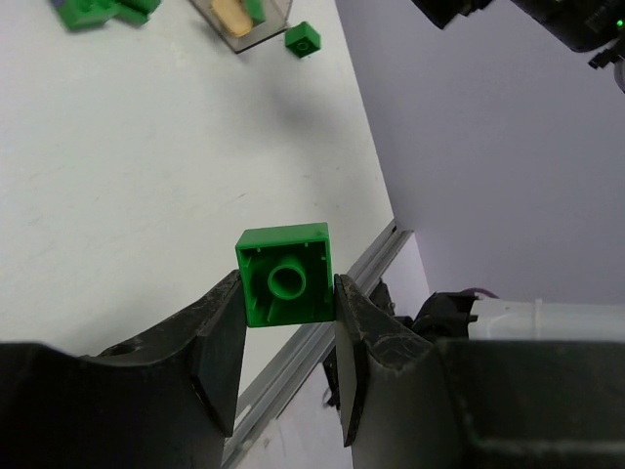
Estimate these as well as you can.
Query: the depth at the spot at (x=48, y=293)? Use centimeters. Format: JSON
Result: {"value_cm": 22.0}
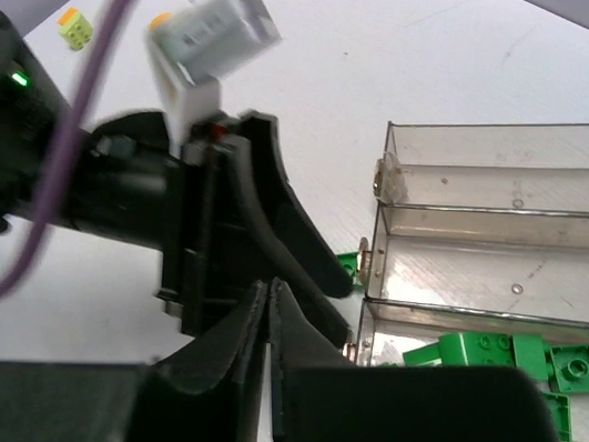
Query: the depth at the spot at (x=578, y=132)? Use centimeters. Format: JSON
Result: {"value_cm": 34.6}
